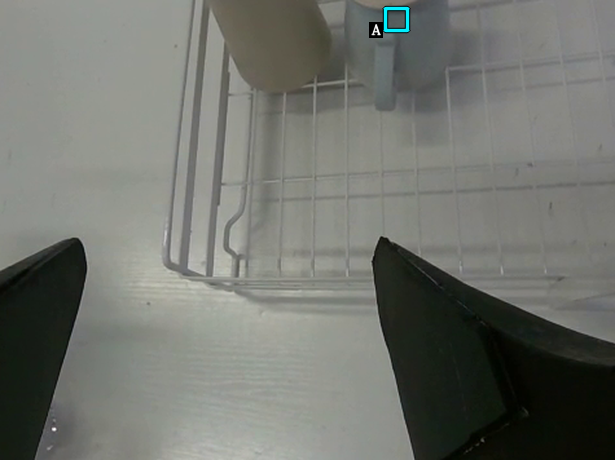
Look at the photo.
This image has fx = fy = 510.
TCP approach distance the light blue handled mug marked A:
0.220m.
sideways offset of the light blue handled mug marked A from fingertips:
Right by 0.104m.
